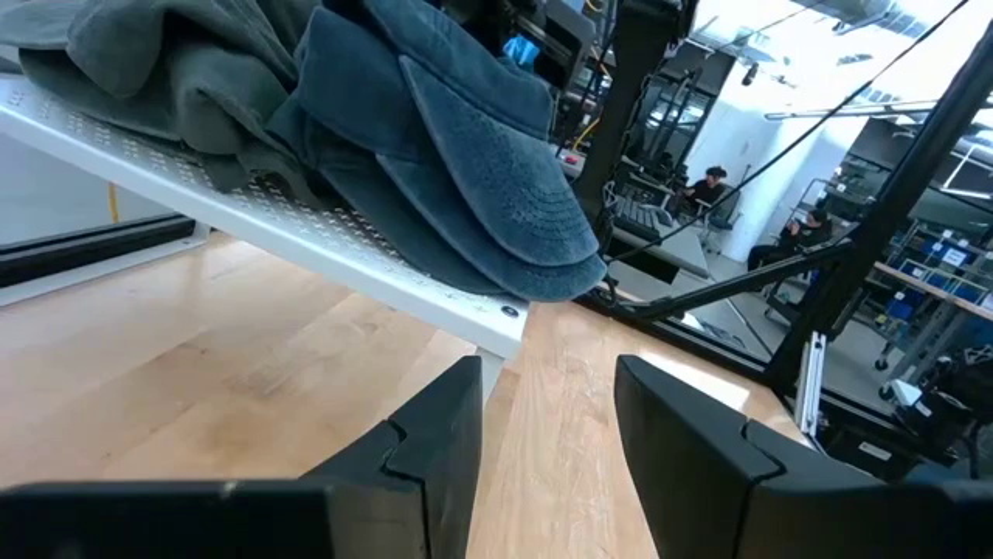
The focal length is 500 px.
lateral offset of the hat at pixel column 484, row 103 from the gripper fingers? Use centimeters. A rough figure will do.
left: 2 centimeters
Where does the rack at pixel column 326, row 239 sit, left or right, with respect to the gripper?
left
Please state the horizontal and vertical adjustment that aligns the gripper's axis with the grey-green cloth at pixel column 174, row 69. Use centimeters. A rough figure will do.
left: 16 centimeters / up: 7 centimeters
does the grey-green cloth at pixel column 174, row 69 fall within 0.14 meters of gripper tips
no
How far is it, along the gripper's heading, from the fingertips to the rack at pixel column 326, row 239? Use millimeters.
approximately 139 millimeters
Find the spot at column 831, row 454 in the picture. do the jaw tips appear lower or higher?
higher
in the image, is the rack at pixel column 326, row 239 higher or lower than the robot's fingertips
higher
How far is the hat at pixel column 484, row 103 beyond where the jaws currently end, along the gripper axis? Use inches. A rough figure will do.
approximately 7 inches
